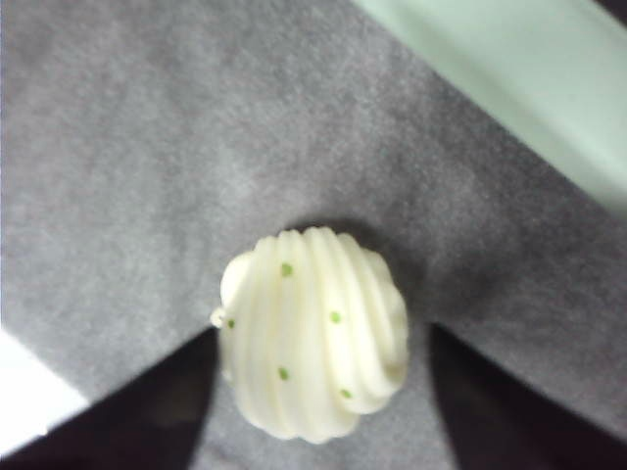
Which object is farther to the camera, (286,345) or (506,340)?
(506,340)

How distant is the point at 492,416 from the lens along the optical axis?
8.4cm

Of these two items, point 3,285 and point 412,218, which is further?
point 3,285

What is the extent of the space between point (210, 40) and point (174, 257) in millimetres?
65

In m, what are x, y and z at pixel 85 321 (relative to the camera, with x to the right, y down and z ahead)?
(-0.077, 0.029, 0.146)

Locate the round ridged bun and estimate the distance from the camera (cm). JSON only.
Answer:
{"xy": [313, 338], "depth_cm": 10.3}

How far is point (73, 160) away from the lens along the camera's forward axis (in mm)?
138

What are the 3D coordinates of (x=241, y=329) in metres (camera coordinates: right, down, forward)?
(-0.020, 0.024, 0.109)

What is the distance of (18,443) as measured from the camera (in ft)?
0.51

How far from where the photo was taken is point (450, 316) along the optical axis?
130 millimetres

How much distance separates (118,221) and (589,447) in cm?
13.2

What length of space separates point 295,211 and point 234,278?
0.089ft

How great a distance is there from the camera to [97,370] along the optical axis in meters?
0.15

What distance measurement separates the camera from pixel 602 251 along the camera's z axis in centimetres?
12.2

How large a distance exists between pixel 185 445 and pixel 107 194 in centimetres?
8.0

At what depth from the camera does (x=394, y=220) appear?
128mm

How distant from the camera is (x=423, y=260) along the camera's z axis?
12.9 cm
